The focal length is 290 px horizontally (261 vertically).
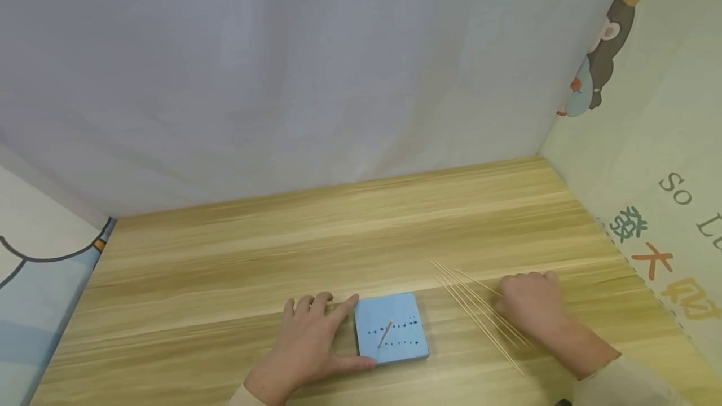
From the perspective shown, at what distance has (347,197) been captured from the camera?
649 mm

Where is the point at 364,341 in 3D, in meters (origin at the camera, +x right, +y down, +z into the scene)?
(-0.003, 0.222, 0.420)

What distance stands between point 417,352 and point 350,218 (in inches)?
11.99

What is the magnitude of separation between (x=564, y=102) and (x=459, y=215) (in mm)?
330

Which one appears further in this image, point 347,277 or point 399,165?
point 399,165

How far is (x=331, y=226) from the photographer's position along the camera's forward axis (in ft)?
1.987

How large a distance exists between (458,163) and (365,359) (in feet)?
1.570

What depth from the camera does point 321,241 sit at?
58.6 centimetres

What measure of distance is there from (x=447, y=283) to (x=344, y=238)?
215 millimetres

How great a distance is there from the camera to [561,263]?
50.4 cm

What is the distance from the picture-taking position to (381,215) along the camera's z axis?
0.608 m

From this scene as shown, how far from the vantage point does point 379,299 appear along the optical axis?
46.1 cm

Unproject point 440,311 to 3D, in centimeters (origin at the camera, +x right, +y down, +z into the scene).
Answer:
(12.4, 19.8, 47.9)

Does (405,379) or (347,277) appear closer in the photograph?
(405,379)

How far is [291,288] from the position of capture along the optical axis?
1.743 feet

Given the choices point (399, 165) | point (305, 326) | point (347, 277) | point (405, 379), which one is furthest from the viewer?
point (399, 165)

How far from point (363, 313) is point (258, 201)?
1.223ft

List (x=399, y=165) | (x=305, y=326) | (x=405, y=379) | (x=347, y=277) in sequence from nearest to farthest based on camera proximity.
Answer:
1. (x=305, y=326)
2. (x=405, y=379)
3. (x=347, y=277)
4. (x=399, y=165)

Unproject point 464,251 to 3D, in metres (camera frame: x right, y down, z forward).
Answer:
(0.183, 0.097, 0.535)

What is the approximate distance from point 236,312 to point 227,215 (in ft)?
0.792

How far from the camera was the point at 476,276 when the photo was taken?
506 mm

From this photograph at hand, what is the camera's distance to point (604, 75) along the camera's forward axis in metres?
0.486

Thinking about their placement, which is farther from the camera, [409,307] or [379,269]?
[379,269]
